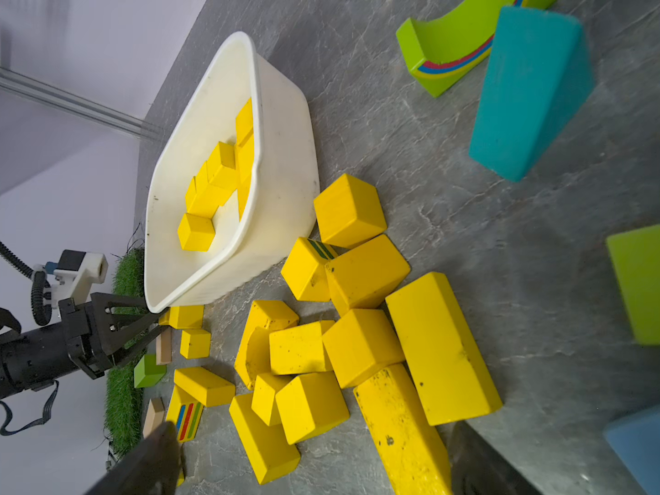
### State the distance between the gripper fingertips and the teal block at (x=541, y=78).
Roughly 0.141 m.

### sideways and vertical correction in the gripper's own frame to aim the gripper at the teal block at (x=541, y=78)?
0.082 m right and 0.095 m up.

